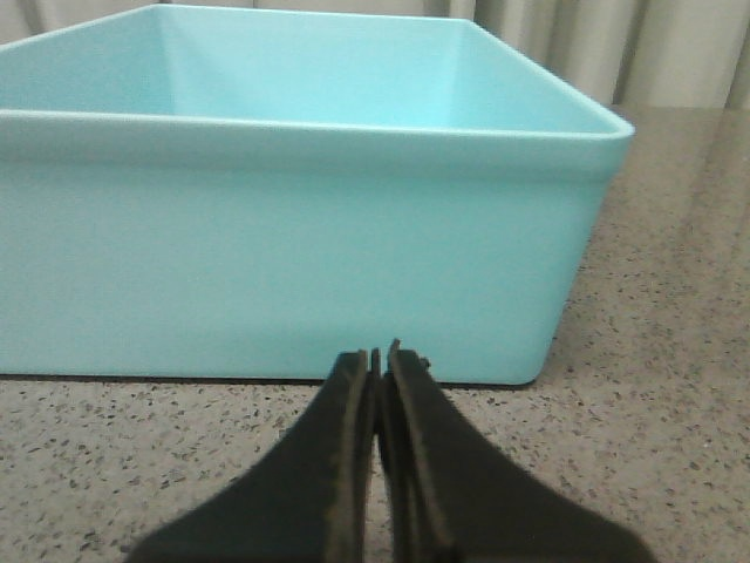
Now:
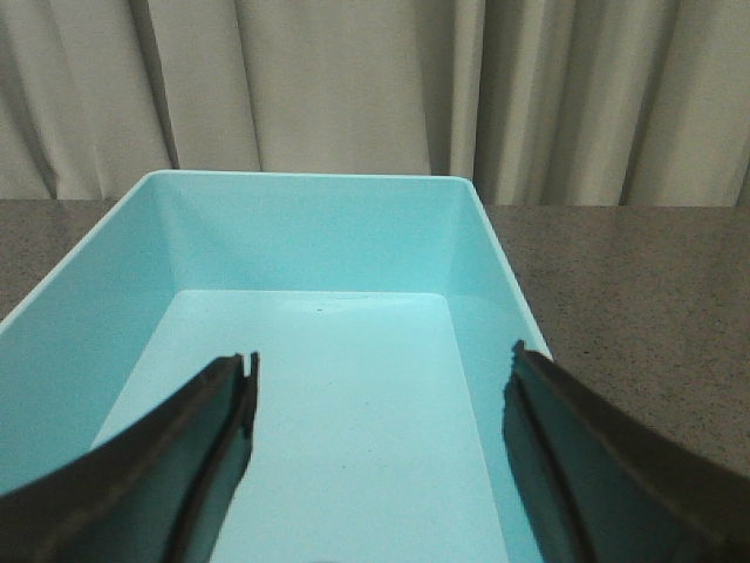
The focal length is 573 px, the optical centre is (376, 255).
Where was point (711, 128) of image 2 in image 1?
[704, 21]
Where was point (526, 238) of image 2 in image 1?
hidden
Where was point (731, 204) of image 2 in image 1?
[721, 105]
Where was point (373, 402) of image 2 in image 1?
hidden
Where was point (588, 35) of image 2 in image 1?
out of view
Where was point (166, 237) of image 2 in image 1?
[166, 74]
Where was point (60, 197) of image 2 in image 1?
hidden
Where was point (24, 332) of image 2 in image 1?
[30, 64]
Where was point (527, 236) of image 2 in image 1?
hidden
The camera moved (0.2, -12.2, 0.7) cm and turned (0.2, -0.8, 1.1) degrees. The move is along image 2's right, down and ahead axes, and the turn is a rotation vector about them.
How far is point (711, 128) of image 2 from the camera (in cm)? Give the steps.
Match in image 1: (704, 21)
Lens distortion: small
Corrected for the turn = (704, 21) rotated by (-0.2, 0.8, -1.1) degrees = (710, 15)
Parallax in y = 15 - 128 = -113 px
Pixels from centre = 15 - 255 = -240 px
Depth = (focal length · move down - pixels from centre · move ahead) / parallax = (573 · (-12.2) - (-240) · 0.7) / (-113) = (-6990.6 - (-168)) / (-113) = -6822.6 / (-113) = 60.4 cm
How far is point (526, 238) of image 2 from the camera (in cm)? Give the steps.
Match in image 1: hidden, so can't triangulate
Depth ≈ 58.9 cm
